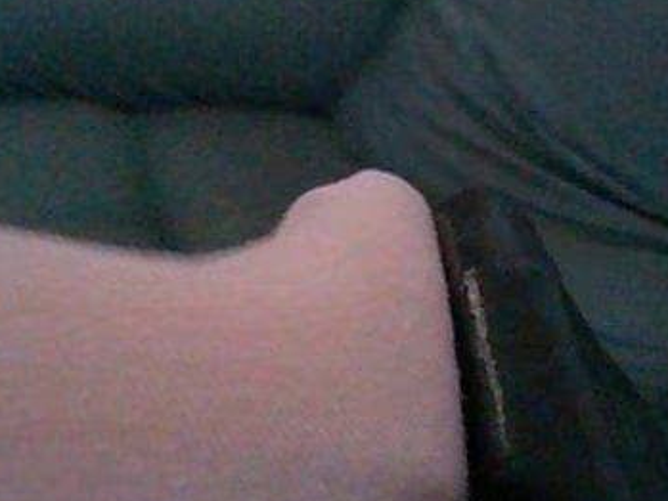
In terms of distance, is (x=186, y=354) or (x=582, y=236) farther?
(x=582, y=236)

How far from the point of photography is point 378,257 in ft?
0.246

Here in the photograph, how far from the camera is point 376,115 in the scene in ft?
2.812

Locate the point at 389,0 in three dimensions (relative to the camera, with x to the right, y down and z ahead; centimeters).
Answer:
(6.9, -31.4, 93.4)

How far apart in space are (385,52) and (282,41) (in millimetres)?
129

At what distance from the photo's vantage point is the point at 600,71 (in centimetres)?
72.5

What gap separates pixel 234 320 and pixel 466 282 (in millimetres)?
23

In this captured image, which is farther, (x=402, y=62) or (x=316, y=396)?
(x=402, y=62)

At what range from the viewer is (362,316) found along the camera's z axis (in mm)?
67

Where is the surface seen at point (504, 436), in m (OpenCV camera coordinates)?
(0.014, 0.015, 0.062)

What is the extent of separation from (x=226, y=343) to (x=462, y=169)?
29.52 inches

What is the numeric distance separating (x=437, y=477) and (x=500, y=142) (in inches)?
29.35

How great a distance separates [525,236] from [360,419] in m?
0.032

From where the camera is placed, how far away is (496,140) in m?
0.778

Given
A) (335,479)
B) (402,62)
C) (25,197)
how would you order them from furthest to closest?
1. (402,62)
2. (25,197)
3. (335,479)

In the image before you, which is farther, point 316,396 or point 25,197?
point 25,197

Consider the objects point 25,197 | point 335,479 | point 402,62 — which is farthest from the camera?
point 402,62

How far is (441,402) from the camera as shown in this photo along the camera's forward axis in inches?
2.50

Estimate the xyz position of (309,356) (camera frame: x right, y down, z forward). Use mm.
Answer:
(-2, 8, 62)

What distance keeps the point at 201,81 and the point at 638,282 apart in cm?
48.9

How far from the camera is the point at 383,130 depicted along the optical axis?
2.773ft

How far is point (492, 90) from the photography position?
2.564 ft

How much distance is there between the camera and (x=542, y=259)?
0.079m
